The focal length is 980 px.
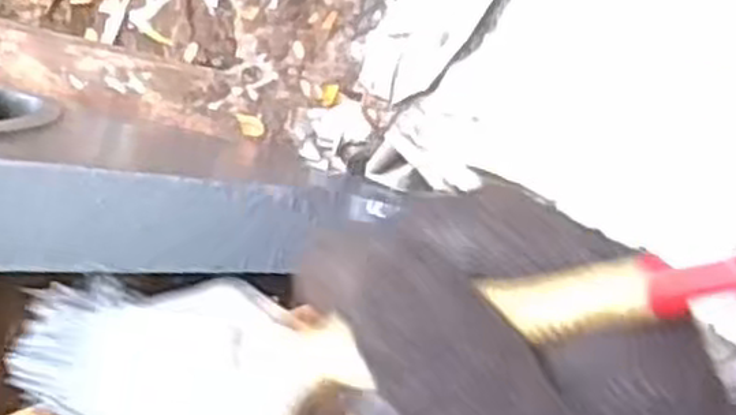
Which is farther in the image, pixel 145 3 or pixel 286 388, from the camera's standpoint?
pixel 145 3

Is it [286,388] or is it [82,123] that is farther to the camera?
[82,123]

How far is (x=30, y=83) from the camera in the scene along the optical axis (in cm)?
101.7

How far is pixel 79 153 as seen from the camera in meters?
1.016

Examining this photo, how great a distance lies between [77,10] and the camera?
3.844ft

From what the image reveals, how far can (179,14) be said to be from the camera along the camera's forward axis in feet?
3.536

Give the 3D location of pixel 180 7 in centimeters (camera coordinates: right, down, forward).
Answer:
(-20.5, -21.9, 107.9)

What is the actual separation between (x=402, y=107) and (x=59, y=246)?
0.671 ft

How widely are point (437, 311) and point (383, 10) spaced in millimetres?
314

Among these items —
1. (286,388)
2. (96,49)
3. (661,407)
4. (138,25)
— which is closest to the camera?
(661,407)

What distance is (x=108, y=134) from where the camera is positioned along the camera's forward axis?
1.012m

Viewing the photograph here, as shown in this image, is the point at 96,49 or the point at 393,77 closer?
the point at 393,77

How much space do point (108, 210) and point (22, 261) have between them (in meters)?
0.056

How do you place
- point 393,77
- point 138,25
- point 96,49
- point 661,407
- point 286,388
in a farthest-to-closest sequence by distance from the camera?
point 138,25 → point 96,49 → point 393,77 → point 286,388 → point 661,407

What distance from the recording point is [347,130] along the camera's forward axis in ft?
1.739

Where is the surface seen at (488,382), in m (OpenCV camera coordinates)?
(0.025, 0.036, 0.202)

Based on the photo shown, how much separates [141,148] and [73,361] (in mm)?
749

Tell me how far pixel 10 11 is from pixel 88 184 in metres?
0.719

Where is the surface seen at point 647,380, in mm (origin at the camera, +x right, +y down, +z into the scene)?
(59, 37, 207)

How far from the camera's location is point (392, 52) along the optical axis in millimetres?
499

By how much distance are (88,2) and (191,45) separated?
0.181 m

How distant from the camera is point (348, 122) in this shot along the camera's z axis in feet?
1.738

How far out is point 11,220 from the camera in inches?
20.56
